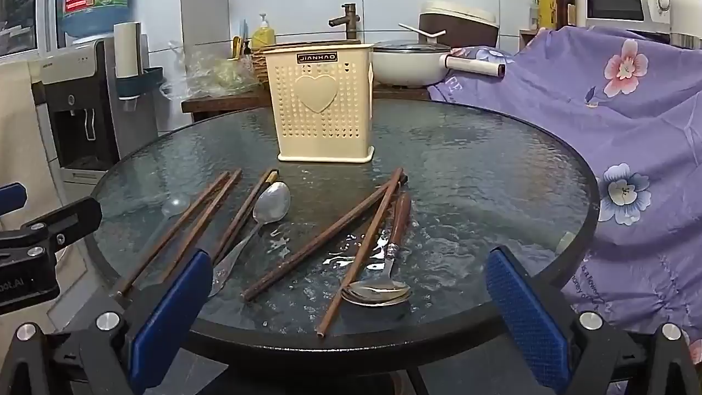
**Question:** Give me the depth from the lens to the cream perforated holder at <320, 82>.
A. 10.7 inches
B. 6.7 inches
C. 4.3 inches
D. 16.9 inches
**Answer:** D

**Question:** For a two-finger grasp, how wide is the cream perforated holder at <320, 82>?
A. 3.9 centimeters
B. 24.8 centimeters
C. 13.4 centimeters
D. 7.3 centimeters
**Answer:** C

